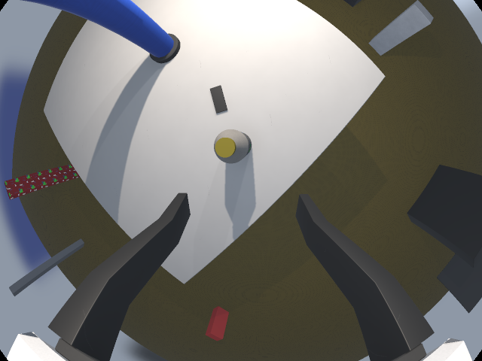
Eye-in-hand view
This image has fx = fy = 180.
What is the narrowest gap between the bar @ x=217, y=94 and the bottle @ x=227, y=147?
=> 5.7 cm.
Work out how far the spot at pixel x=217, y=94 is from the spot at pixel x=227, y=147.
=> 20.7 cm.
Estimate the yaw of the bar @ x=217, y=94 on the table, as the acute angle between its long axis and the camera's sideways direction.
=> 75 degrees.
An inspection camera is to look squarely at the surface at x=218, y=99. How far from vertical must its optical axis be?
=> 0 degrees.
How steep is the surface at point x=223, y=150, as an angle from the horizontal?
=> 0 degrees.
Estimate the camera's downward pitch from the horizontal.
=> 76 degrees.
